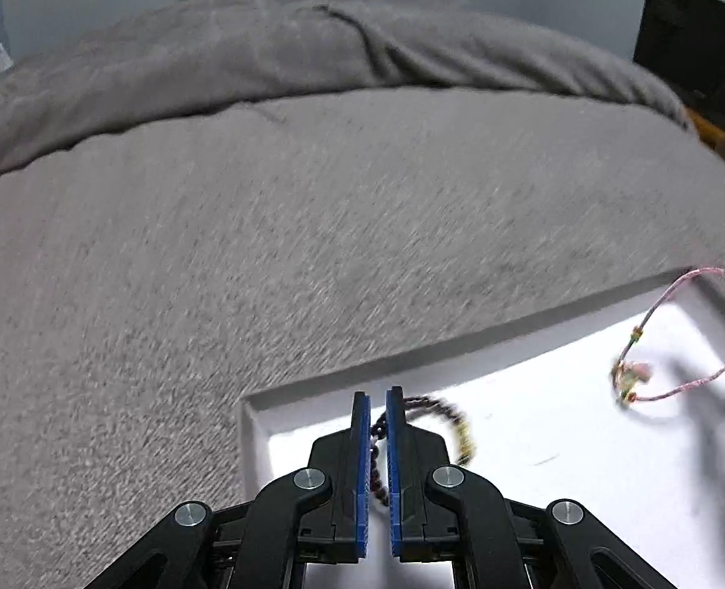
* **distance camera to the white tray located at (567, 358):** 18.9cm.
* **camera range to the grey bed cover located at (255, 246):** 26.1cm.
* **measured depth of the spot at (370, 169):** 33.0cm.
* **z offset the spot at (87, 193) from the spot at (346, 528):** 26.4cm.
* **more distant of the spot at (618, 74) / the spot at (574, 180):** The spot at (618, 74).
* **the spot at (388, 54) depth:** 46.7cm.
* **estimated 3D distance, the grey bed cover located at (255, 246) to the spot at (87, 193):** 24.4cm.
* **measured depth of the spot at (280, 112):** 43.5cm.
